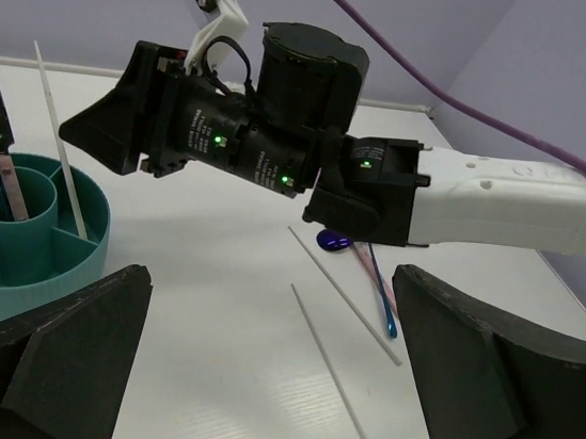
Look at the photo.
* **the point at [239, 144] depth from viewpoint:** 31.1cm
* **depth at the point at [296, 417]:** 41.9cm
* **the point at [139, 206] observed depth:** 51.5cm
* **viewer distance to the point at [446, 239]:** 31.1cm
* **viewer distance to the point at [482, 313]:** 9.5cm
